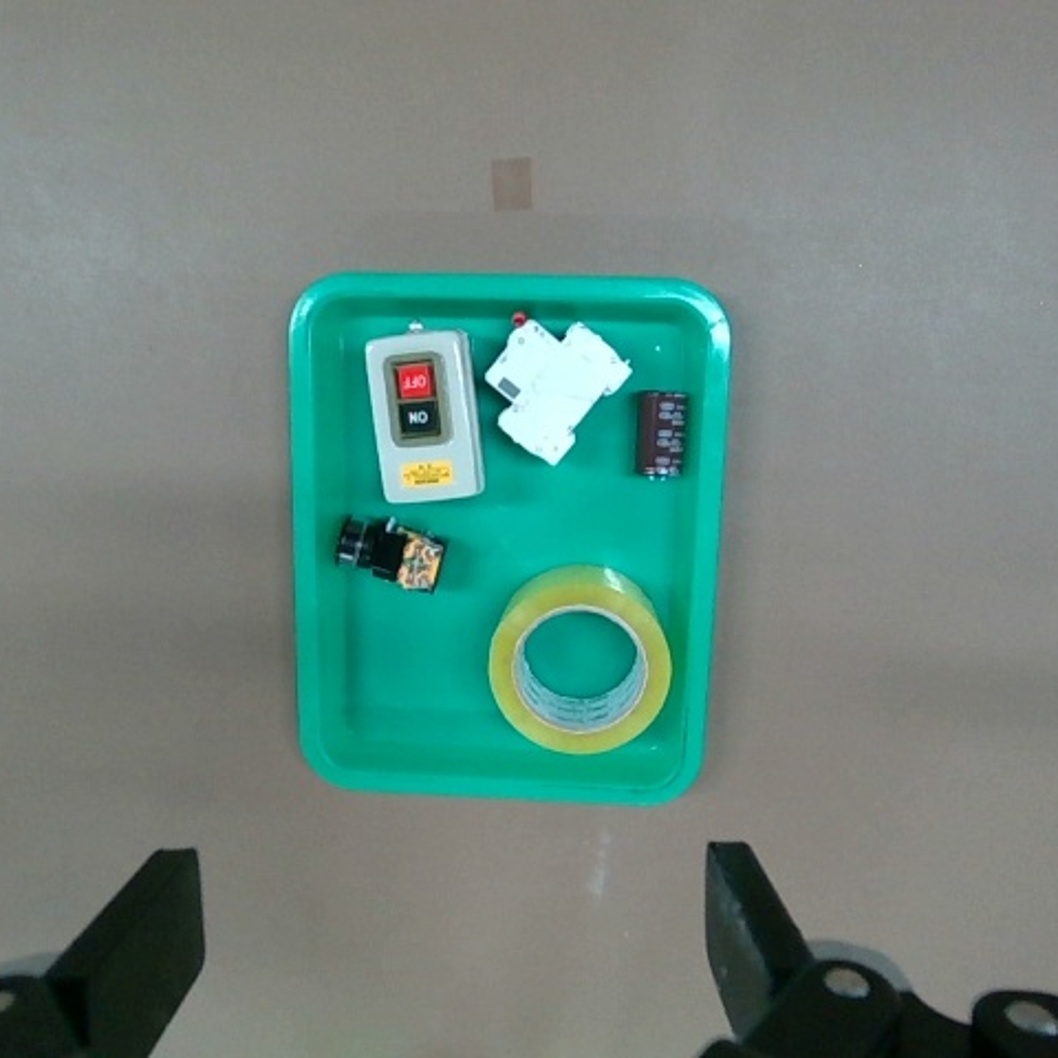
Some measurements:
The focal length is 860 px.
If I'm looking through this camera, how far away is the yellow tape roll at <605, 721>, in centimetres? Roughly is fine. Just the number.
53
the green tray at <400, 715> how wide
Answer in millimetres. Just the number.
259
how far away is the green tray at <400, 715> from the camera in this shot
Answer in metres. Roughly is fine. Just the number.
0.58
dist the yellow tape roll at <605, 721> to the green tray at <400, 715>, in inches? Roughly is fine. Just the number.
6
